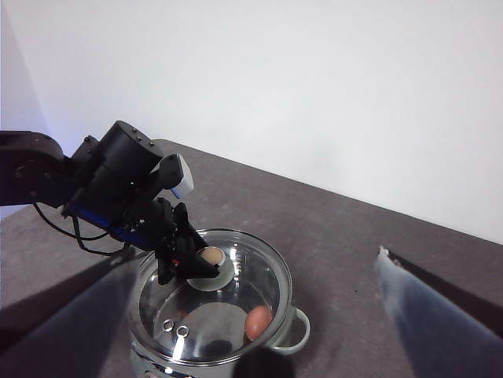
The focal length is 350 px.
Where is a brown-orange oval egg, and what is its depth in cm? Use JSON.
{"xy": [258, 321], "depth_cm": 52.9}
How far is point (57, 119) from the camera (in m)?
1.346
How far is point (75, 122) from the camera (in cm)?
130.6
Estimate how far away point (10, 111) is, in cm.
123.5
